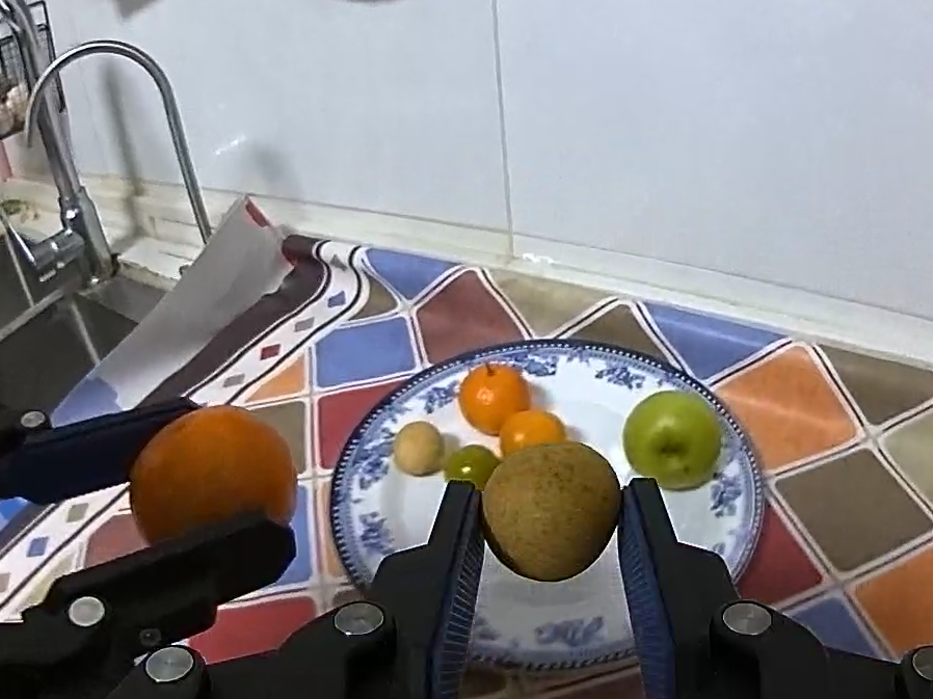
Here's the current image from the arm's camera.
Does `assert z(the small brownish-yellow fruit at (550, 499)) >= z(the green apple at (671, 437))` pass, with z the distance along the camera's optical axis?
no
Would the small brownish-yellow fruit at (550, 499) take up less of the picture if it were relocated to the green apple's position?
yes
